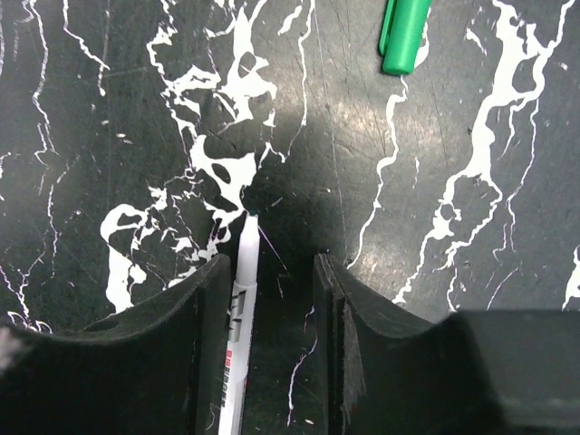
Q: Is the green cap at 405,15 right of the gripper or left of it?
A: right
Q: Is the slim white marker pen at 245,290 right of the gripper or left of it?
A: left
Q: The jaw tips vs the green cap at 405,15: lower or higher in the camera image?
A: lower
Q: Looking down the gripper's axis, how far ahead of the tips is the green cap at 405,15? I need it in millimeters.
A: 49 mm
